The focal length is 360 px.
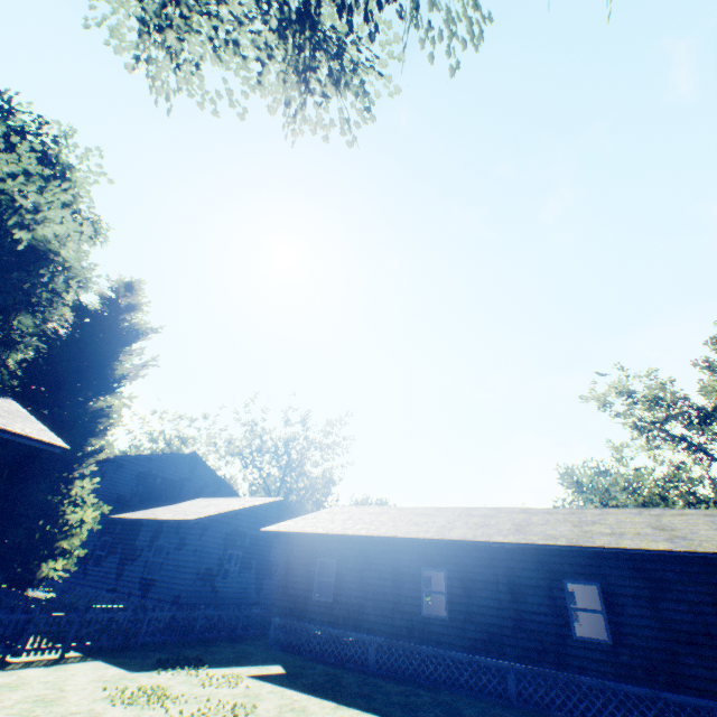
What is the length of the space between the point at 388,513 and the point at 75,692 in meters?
13.4

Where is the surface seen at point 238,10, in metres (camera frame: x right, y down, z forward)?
(-3.85, -11.13, 11.47)

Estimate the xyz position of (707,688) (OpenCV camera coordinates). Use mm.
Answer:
(9308, 8800, 9562)

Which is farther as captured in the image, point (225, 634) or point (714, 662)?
point (225, 634)

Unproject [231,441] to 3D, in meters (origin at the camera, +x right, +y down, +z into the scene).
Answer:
(-18.41, 12.08, 51.91)

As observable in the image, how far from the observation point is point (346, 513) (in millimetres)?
19922

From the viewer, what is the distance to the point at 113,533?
2052cm

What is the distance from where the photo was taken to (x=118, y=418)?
16672mm

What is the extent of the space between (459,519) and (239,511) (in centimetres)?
1135

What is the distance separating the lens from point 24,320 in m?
19.1

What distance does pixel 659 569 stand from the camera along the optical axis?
11.1 meters

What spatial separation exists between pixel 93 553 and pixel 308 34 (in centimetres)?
2877

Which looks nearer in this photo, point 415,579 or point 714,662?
point 714,662

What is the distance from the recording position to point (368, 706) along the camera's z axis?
9773mm

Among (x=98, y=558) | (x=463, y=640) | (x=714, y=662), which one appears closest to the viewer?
(x=714, y=662)

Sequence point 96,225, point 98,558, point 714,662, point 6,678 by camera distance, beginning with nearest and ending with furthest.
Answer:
point 6,678 < point 714,662 < point 98,558 < point 96,225

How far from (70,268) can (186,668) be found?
18.8m

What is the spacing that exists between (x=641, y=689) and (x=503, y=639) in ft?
12.0

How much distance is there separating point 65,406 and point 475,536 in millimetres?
17693

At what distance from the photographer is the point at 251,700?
9234mm

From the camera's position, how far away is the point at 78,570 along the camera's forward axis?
20.4 m

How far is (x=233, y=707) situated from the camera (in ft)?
28.1
